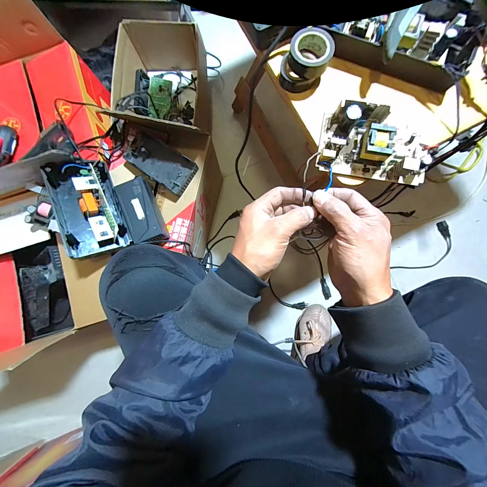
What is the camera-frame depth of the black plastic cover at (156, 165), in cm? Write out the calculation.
Opposite edges: (131, 142), (190, 182)
Physical span across the view: about 18.0 cm
Span in pixels = sqrt((190 - 131)^2 + (182 - 142)^2) = 71 px
Focal length: about 220 px
Distance from the camera = focal length * physical span / span in pixels = 220 * 18.0 / 71 = 55.8 cm
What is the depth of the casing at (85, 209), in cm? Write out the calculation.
Opposite edges: (68, 160), (99, 254)
Physical span across the view: about 22.0 cm
Span in pixels = sqrt((99 - 68)^2 + (254 - 160)^2) = 99 px
Distance from the camera = focal length * physical span / span in pixels = 220 * 22.0 / 99 = 48.9 cm
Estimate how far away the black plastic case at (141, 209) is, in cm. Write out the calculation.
Opposite edges: (130, 180), (152, 241)
Physical span across the view: about 15.5 cm
Span in pixels = sqrt((152 - 130)^2 + (241 - 180)^2) = 65 px
Distance from the camera = focal length * physical span / span in pixels = 220 * 15.5 / 65 = 52.5 cm
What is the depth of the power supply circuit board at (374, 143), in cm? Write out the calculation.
Opposite edges: (319, 140), (432, 157)
Physical span across the view: about 13.1 cm
Span in pixels = sqrt((432 - 319)^2 + (157 - 140)^2) = 114 px
Distance from the camera = focal length * physical span / span in pixels = 220 * 13.1 / 114 = 25.3 cm
